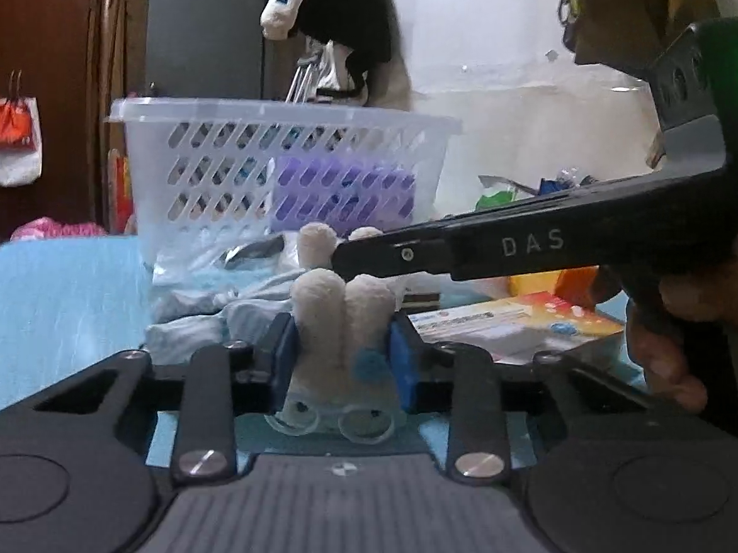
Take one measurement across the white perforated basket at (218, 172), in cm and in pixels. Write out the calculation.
Real span ≈ 25.1 cm
Edges: (131, 182), (449, 136)
Apparent span = √((449 − 131)² + (182 − 136)²) = 321 px
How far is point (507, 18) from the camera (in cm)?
110.2
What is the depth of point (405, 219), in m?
0.386
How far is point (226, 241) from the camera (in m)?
0.347
